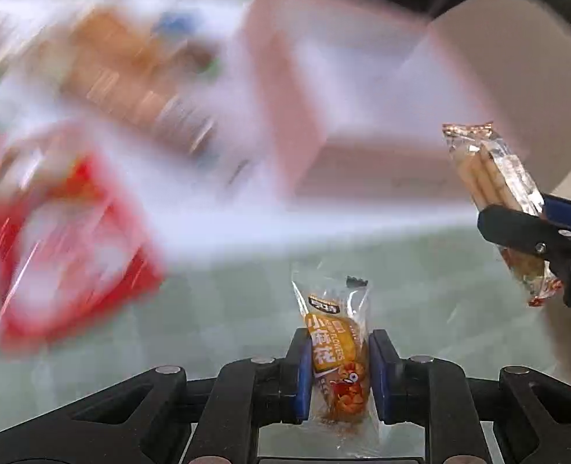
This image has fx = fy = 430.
Need the farther of the tabletop at [231, 294] and the small orange snack packet at [338, 352] from the camera.
Answer: I'd go with the tabletop.
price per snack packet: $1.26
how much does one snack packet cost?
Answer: $1.26
Estimate how far from the lens the point at [371, 178] is. Measure in millimeters. A rough figure will do.
Answer: Close to 295 millimeters.
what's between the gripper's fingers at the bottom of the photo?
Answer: a small clear and orange packet
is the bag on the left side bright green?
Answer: no, it's red
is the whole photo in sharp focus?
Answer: no, the things close to the camera are fairly sharp but the background is very blurry.
